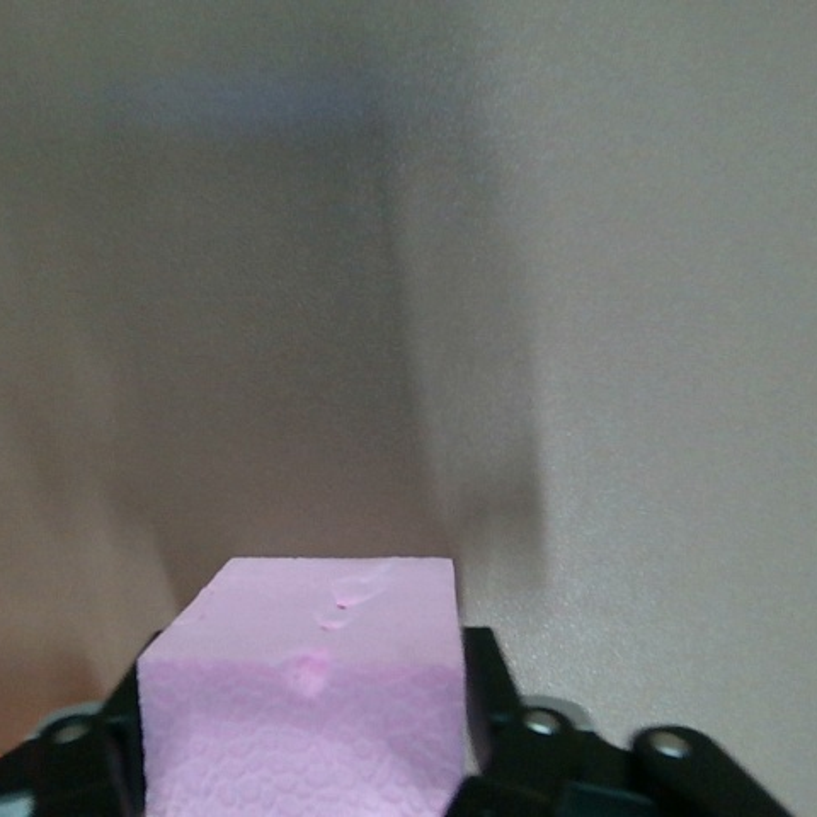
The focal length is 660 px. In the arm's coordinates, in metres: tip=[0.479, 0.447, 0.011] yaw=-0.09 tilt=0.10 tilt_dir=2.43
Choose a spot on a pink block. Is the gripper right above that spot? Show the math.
Pink block: pixel (302, 690)
Going straight down, the gripper lands at: (325, 650)
Gap right in the image ≈ 0.003 m
Gap up in the image ≈ 0.014 m (measured in the arm's xy plane; from this camera angle, the point appears below the landing spot)
Image right, in the arm's axes = (cos(yaw), sin(yaw)) = (cos(-0.09), sin(-0.09)) = (0.996, -0.090)
Image up, in the arm's axes = (-sin(yaw), cos(yaw)) = (0.090, 0.996)
Move = gap right * image right + gap up * image up = 0.003 * (0.996, -0.090) + 0.014 * (0.090, 0.996) = (0.004, 0.014) m
New position = tip + move = (0.479, 0.447) + (0.004, 0.014) = (0.483, 0.461) m
Distance to move = sqrt(0.004^2 + 0.014^2) = 0.015 m
Lined up (within 0.02 m)? 0.015 < 0.02, so yes
